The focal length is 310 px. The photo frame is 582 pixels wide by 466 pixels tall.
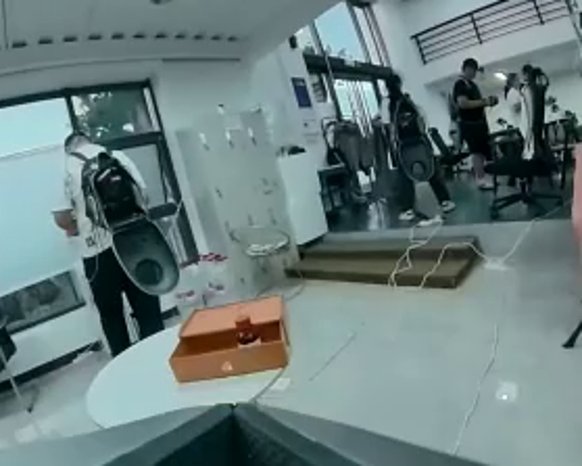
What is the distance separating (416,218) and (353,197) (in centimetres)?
159.8

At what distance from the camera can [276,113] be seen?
14.126 feet

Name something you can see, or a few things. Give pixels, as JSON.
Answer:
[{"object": "box", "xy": [232, 341]}]

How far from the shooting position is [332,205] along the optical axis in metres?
4.882

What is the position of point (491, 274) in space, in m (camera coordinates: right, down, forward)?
(1.587, 0.308, 2.339)

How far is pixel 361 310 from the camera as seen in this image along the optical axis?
234.8 centimetres

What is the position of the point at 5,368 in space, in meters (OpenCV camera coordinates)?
(-1.884, 0.912, 1.465)

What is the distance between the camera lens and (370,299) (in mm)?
2490

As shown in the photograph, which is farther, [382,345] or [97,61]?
[97,61]

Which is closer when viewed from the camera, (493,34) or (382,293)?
(382,293)

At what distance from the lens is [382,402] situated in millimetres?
1340

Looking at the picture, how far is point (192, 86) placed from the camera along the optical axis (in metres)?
3.479

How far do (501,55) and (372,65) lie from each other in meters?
2.516

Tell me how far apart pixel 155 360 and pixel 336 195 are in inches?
175.22

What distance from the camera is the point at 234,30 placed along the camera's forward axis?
3.456 meters

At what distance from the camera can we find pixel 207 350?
694 mm

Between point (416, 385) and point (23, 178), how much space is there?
3621mm

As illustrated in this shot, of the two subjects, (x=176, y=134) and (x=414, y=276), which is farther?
(x=176, y=134)
